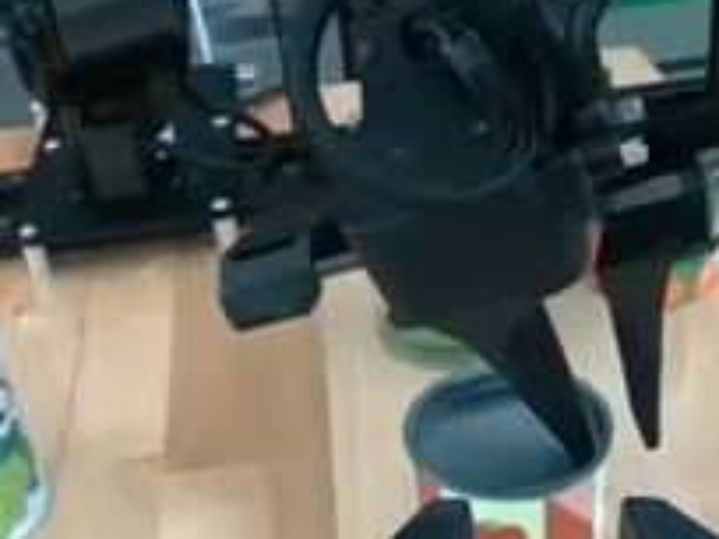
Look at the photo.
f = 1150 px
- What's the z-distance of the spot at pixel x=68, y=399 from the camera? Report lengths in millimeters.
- 554 millimeters
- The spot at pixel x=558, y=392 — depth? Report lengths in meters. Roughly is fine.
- 0.33 meters
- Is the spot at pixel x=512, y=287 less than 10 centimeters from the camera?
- nope
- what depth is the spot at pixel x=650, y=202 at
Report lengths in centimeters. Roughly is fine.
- 29 centimeters
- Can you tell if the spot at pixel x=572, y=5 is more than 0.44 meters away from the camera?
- nope
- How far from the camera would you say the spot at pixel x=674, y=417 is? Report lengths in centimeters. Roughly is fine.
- 43 centimeters
